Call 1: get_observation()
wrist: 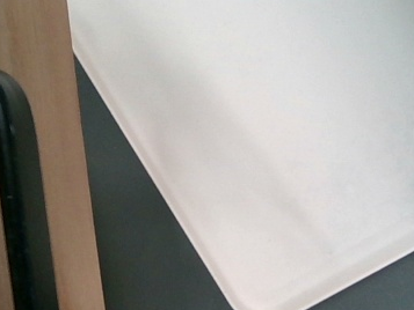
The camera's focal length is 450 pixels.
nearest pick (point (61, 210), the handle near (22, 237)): the handle near (22, 237)
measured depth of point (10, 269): 0.119 metres
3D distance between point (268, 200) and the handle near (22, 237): 0.265 metres
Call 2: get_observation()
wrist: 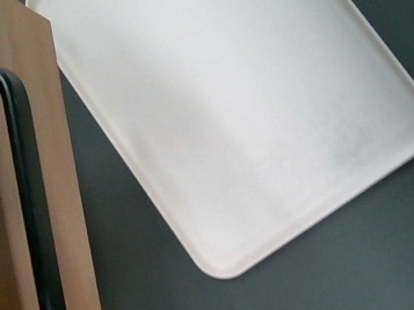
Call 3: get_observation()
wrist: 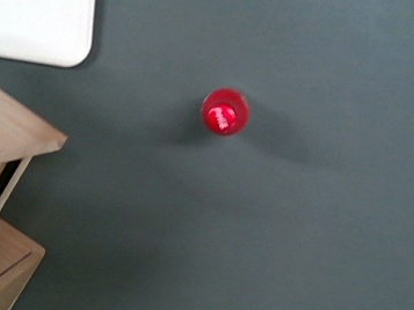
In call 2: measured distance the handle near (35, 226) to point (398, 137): 0.340 metres
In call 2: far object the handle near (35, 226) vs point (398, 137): point (398, 137)
